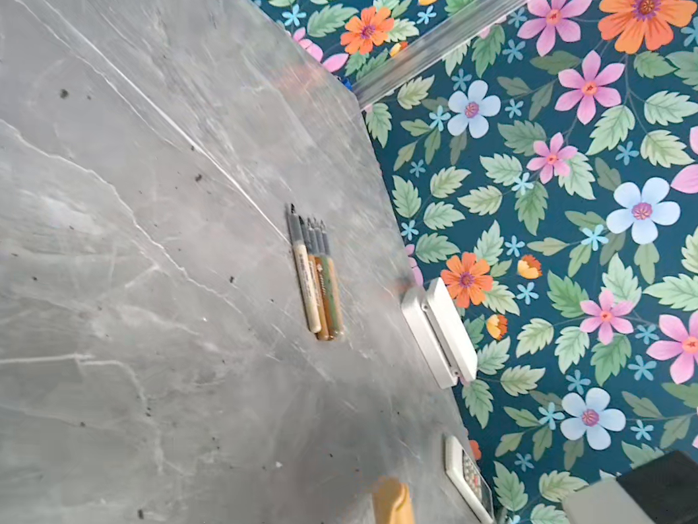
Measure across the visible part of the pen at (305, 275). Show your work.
True span ~ 12.4 cm
Edge pixels: (291, 205), (317, 333)
Span in the image = sqrt((317 - 291)**2 + (333 - 205)**2) = 131 px
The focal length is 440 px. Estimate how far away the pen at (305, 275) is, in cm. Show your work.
Distance from the camera = focal length * true span / span in the image = 440 * 12.4 / 131 = 41.6 cm
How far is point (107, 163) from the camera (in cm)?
27.0
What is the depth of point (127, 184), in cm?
27.9
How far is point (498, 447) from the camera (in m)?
0.75
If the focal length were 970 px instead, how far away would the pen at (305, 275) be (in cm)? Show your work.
Distance from the camera = focal length * true span / span in the image = 970 * 12.4 / 131 = 91.8 cm
